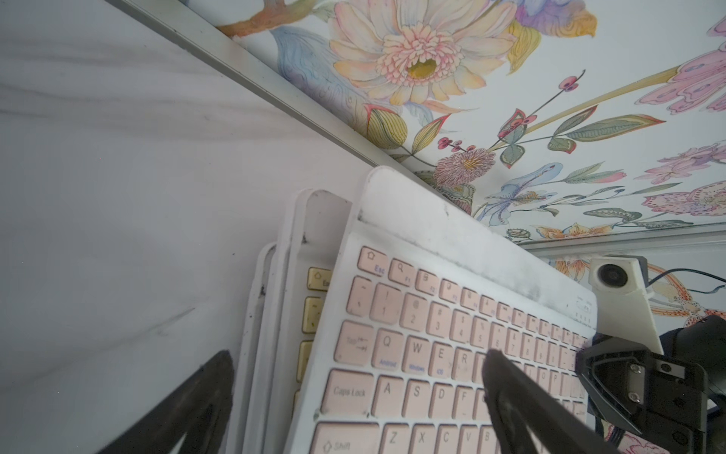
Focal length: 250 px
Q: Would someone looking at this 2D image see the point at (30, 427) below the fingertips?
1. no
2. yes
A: 2.
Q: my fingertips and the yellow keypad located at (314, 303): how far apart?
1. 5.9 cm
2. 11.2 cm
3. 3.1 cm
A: 3.
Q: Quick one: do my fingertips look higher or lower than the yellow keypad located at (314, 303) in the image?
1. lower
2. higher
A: 1.
